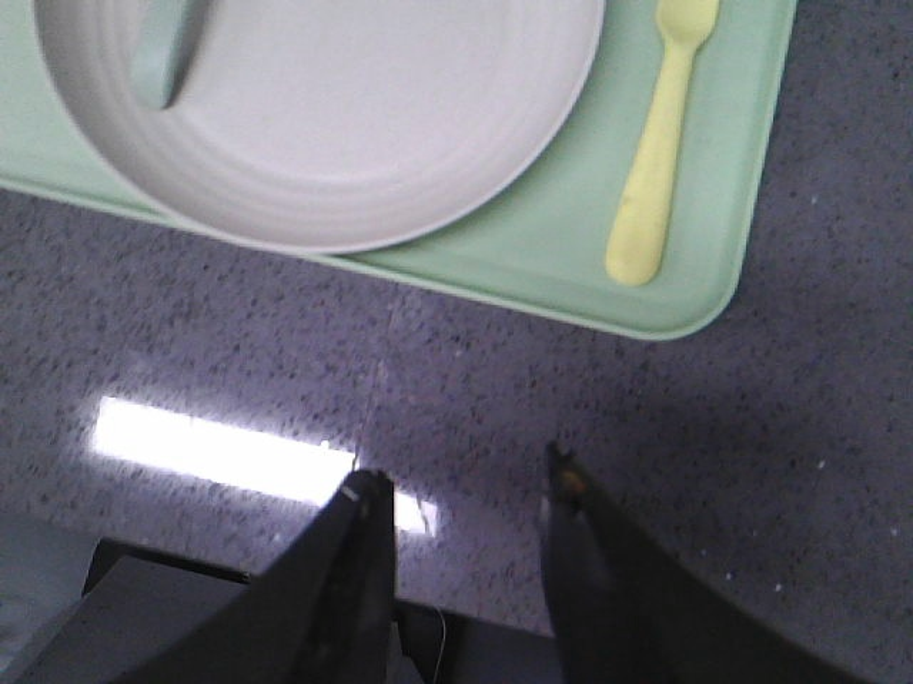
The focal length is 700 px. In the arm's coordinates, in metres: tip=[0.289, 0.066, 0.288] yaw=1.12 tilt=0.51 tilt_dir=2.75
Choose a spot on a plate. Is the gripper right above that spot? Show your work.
Plate: at (331, 124)
Going straight down, the gripper lands at: (481, 465)
Offset right in the picture ≈ -0.060 m
Offset up in the picture ≈ 0.145 m
Picture right, in the arm's axes = (cos(yaw), sin(yaw)) = (cos(1.12), sin(1.12)) = (0.436, 0.900)
Picture up, in the arm's axes = (-sin(yaw), cos(yaw)) = (-0.900, 0.436)
Move = offset right × picture right + offset up × picture up = -0.060 × (0.436, 0.900) + 0.145 × (-0.900, 0.436) = (-0.157, 0.009) m
Goal = tip + move = (0.289, 0.066) + (-0.157, 0.009) = (0.132, 0.075) m
Distance to move = √((-0.157)² + 0.009²) = 0.157 m
Lined up (within 0.02 m)? 0.157 ≥ 0.02, so no
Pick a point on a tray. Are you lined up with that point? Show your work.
Tray: at (528, 250)
Going straight down, the gripper lands at: (481, 465)
Offset right in the picture ≈ 0.022 m
Offset up in the picture ≈ 0.090 m
Picture right, in the arm's axes = (cos(yaw), sin(yaw)) = (cos(1.12), sin(1.12)) = (0.436, 0.900)
Picture up, in the arm's axes = (-sin(yaw), cos(yaw)) = (-0.900, 0.436)
Move = offset right × picture right + offset up × picture up = 0.022 × (0.436, 0.900) + 0.090 × (-0.900, 0.436) = (-0.071, 0.059) m
Goal = tip + move = (0.289, 0.066) + (-0.071, 0.059) = (0.218, 0.125) m
Distance to move = √((-0.071)² + 0.059²) = 0.092 m
Lined up (within 0.02 m)? 0.092 ≥ 0.02, so no
